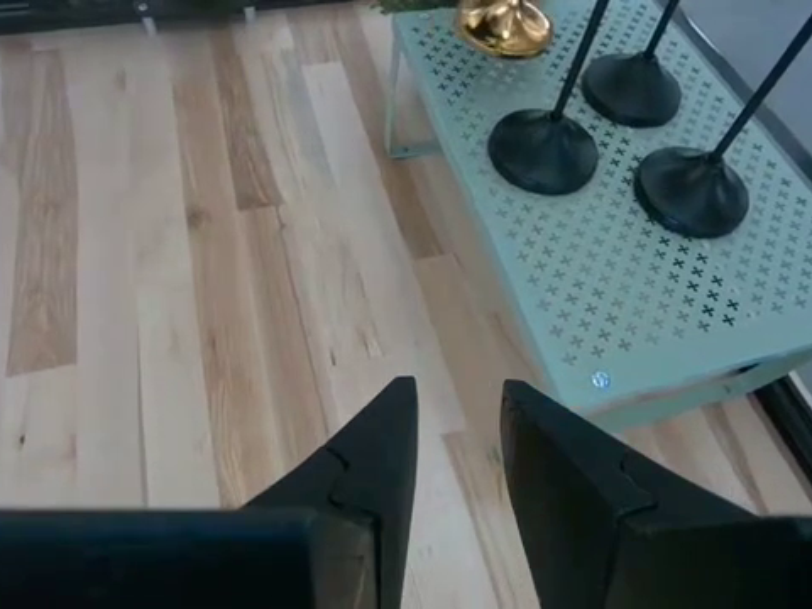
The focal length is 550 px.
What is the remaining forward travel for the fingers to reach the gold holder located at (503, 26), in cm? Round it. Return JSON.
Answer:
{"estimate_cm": 32}
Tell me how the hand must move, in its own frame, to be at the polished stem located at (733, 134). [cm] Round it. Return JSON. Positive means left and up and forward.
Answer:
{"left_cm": -16, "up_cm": 4, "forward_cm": 21}
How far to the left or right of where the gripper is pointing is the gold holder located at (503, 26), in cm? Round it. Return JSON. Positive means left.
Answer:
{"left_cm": -5}
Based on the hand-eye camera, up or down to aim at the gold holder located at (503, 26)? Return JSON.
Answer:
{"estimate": "up"}
